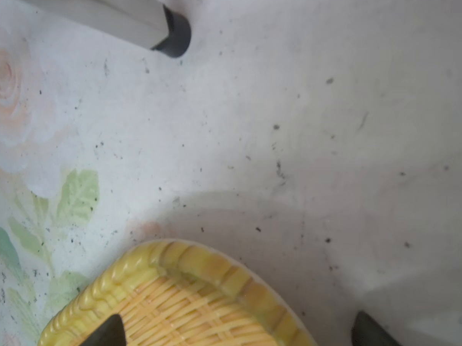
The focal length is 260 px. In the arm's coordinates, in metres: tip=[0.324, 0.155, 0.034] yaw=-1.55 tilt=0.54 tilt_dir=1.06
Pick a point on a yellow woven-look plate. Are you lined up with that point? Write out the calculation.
Yellow woven-look plate: pixel (215, 337)
Going straight down, the gripper lands at: (241, 318)
Gap right in the picture ≈ -0.013 m
Gap up in the picture ≈ -0.014 m
Picture right, in the arm's axes = (cos(yaw), sin(yaw)) = (cos(-1.55), sin(-1.55)) = (0.021, -1.000)
Picture up, in the arm's axes = (-sin(yaw), cos(yaw)) = (1.000, 0.021)
Move = gap right × picture right + gap up × picture up = -0.013 × (0.021, -1.000) + (-0.014) × (1.000, 0.021) = (-0.014, 0.013) m
Goal = tip + move = (0.324, 0.155) + (-0.014, 0.013) = (0.310, 0.168) m
Distance to move = √((-0.014)² + 0.013²) = 0.019 m
Lined up (within 0.02 m)? 0.019 < 0.02, so yes
